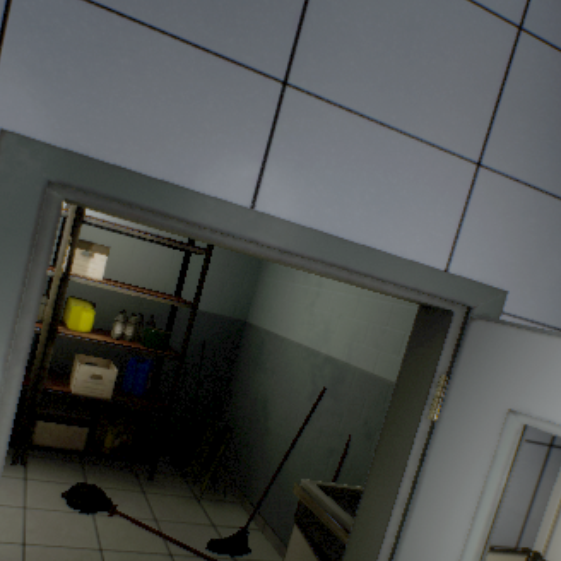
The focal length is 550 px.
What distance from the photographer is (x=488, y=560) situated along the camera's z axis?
2325 mm

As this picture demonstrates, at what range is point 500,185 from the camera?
87.5 inches

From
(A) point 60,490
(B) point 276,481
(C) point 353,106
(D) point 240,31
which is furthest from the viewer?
(B) point 276,481

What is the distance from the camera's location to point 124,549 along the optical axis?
11.4 feet

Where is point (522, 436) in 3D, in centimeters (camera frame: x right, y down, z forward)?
(82, 55, 195)

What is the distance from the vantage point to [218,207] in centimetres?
172

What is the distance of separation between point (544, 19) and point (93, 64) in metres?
1.64

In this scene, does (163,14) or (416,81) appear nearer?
(163,14)

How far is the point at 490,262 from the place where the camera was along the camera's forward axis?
2238mm

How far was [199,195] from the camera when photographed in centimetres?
169

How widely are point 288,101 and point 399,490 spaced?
1496 mm

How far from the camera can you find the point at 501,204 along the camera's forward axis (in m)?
2.23

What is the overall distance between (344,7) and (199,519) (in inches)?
151

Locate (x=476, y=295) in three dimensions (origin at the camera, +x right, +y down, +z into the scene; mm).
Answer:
(723, 71, 2184)

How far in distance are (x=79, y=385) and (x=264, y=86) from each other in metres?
3.44

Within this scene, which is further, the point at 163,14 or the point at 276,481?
the point at 276,481

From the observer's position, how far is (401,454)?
2197 mm

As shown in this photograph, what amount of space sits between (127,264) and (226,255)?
104cm

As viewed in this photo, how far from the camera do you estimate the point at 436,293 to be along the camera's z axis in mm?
2107

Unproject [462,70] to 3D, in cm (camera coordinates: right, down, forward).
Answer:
(61, -71, 210)

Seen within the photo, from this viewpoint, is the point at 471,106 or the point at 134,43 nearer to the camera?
the point at 134,43

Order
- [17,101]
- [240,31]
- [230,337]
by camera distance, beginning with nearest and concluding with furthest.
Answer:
[17,101] → [240,31] → [230,337]

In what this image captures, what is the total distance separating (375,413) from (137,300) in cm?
277
